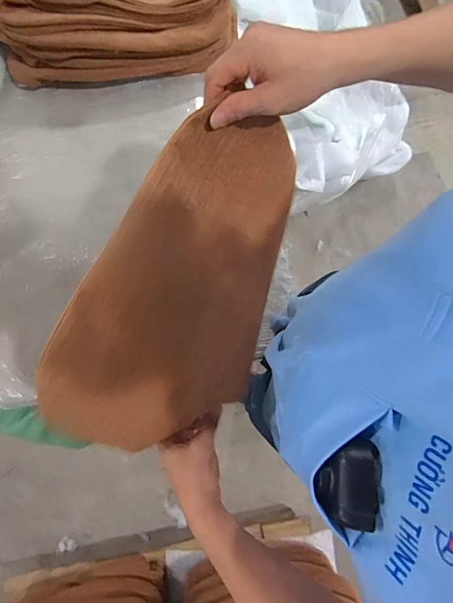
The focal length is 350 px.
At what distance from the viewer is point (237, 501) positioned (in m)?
1.292

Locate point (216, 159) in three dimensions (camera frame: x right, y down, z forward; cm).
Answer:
(-1.4, -16.2, 37.9)

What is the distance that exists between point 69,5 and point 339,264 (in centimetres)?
124.4

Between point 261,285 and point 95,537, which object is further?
point 95,537

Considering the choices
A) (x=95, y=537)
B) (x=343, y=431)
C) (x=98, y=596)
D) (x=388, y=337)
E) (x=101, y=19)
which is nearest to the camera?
(x=343, y=431)

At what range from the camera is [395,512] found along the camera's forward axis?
0.220 metres

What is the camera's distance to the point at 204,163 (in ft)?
1.226

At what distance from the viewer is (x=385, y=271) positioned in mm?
309

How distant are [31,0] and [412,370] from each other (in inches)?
33.16

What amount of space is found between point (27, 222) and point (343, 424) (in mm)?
647

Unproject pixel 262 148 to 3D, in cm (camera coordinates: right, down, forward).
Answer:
(3.8, -17.8, 39.1)

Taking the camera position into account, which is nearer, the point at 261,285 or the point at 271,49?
the point at 271,49

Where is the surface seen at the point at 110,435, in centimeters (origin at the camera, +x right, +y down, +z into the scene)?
(-14.0, 15.4, 40.7)

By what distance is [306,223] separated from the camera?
4.943 ft

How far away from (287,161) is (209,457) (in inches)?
14.88

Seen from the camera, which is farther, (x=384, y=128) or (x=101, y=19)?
(x=384, y=128)

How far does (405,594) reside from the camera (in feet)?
0.692

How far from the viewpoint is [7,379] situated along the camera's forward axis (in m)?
0.573

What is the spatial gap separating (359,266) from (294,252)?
1.147m

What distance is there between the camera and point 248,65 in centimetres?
30.9

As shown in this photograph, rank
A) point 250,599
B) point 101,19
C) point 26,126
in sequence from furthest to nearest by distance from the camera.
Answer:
point 26,126
point 101,19
point 250,599

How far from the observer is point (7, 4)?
55.6 centimetres

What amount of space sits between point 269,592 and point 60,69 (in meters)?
0.882
